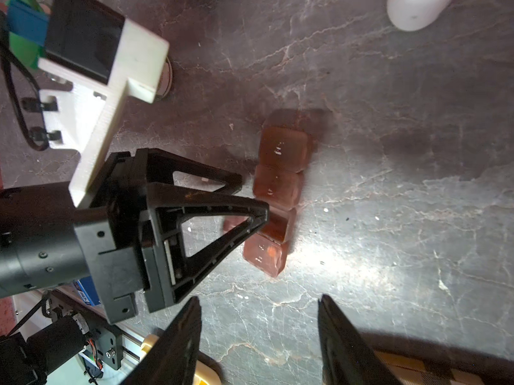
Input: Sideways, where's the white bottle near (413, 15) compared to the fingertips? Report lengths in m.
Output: Right: 0.093 m.
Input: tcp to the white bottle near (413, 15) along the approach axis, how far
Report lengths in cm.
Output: 9.1 cm.
